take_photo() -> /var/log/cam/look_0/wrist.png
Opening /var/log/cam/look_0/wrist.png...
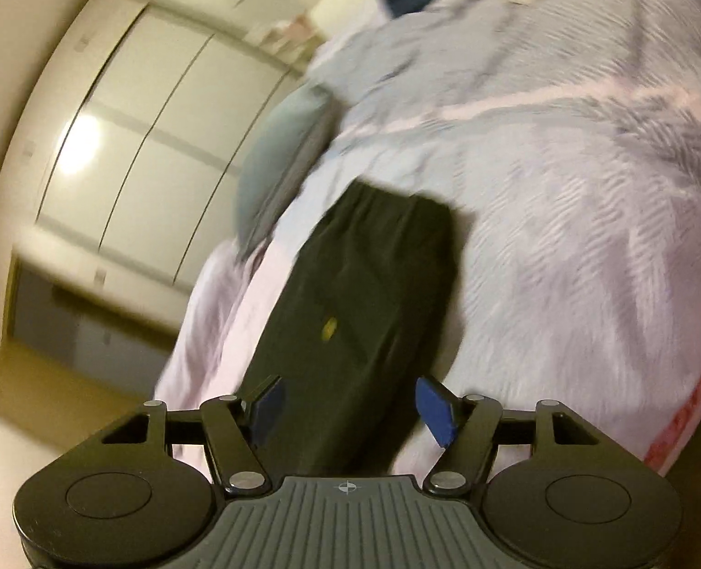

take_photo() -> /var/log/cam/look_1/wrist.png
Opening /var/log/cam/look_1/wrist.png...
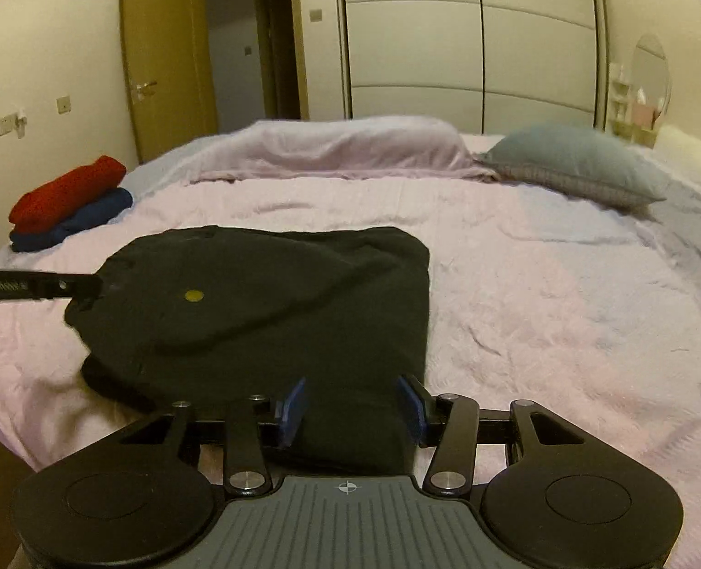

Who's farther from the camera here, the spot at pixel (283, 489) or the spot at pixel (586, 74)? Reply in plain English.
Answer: Probably the spot at pixel (586, 74).
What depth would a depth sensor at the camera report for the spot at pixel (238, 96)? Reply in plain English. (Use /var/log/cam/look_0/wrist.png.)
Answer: I'd estimate 165 centimetres.
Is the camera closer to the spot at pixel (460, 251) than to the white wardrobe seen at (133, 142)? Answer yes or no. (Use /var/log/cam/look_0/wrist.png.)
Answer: yes
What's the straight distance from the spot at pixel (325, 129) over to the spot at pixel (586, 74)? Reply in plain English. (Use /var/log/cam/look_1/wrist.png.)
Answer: Close to 167 centimetres.
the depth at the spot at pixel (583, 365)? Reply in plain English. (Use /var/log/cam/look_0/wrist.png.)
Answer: It's about 12 centimetres away.
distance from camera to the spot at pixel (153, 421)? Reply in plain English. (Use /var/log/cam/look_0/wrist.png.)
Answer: Roughly 7 centimetres from the viewpoint.
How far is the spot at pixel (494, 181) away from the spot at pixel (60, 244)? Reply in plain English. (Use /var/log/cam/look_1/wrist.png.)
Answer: They're about 88 centimetres apart.
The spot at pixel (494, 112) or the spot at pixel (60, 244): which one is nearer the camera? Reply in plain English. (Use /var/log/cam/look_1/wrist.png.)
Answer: The spot at pixel (60, 244) is closest.
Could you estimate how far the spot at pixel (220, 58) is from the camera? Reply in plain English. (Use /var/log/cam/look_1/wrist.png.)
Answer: About 183 centimetres from the camera.
